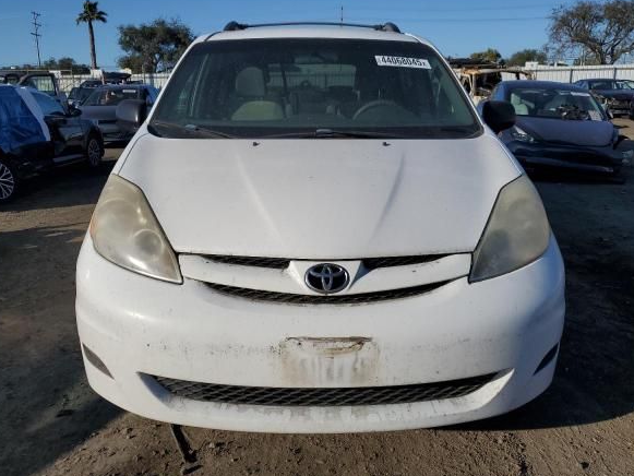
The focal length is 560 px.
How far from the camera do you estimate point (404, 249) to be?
78.4 inches

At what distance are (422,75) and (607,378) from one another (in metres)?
1.91

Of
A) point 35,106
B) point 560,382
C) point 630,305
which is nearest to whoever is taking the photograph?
point 560,382

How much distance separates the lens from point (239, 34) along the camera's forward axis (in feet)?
11.3

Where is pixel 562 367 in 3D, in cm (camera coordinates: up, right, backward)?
(-68, 129, -298)

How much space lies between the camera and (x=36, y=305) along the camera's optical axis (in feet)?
12.7

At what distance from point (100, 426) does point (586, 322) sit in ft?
9.35

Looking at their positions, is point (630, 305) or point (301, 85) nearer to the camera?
point (301, 85)

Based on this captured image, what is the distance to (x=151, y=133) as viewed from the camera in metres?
2.80

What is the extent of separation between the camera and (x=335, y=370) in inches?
74.0

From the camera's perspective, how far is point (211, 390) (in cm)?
198

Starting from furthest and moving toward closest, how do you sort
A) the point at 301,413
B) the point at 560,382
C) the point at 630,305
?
the point at 630,305, the point at 560,382, the point at 301,413

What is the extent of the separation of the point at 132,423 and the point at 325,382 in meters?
1.11

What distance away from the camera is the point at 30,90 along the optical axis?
8.44m

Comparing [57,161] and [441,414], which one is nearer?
[441,414]

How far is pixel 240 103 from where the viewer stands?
3.08m

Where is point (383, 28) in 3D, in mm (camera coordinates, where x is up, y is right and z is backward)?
(1436, 457, -3857)

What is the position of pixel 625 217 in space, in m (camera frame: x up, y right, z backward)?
(0.23, 3.50, -6.40)

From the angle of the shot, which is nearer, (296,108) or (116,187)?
(116,187)

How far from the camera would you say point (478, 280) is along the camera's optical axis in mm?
1983

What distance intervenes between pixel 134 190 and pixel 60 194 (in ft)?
20.9

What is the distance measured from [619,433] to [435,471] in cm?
87

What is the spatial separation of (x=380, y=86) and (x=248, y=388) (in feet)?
6.32
